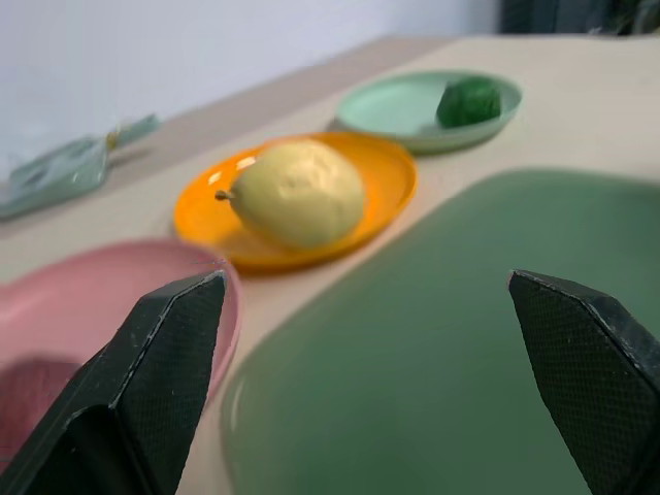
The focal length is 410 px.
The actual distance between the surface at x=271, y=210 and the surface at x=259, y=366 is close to 90 millimeters.
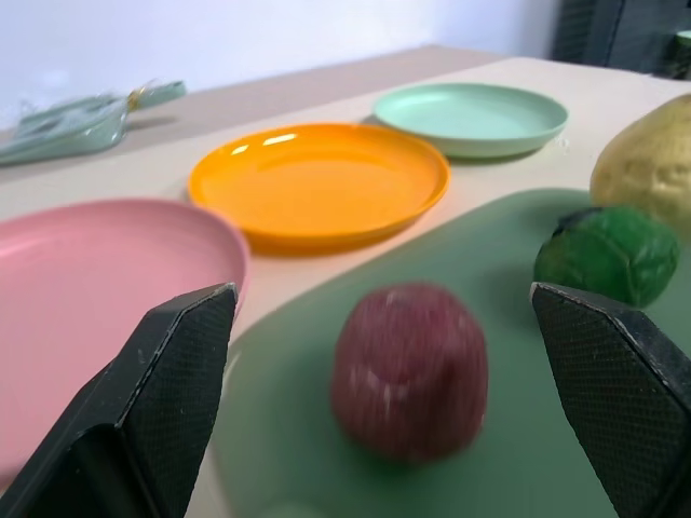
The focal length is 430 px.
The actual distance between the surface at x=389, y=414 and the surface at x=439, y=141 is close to 291 millimeters.
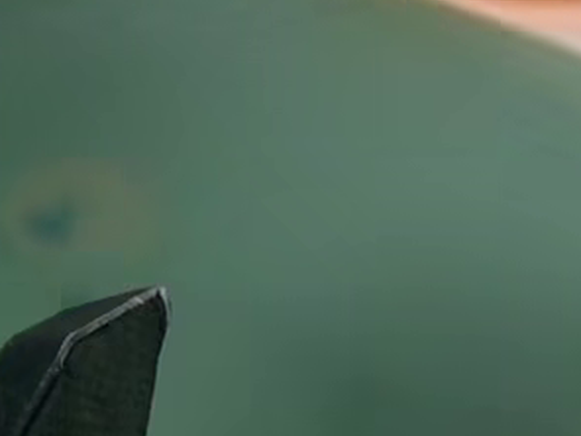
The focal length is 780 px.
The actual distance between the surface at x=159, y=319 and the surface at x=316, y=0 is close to 218 millimeters.
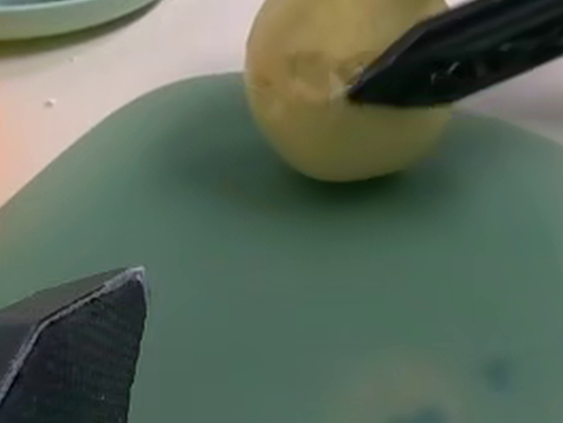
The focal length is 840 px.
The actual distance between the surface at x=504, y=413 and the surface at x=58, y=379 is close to 172 millimeters.
